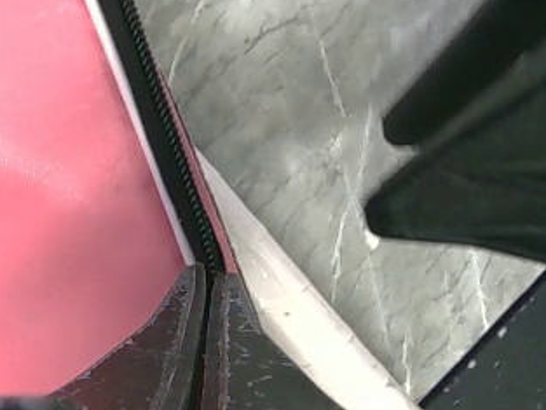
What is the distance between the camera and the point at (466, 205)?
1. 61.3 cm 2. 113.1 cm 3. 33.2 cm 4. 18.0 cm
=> 4
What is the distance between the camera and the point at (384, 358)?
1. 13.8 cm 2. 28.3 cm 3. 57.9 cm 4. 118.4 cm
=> 2
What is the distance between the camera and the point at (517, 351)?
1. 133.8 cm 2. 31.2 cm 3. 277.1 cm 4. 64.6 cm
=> 2
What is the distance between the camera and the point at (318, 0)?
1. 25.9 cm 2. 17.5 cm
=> 1
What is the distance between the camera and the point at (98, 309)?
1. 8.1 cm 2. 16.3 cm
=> 2
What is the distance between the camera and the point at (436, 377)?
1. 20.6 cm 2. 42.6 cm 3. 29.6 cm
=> 3
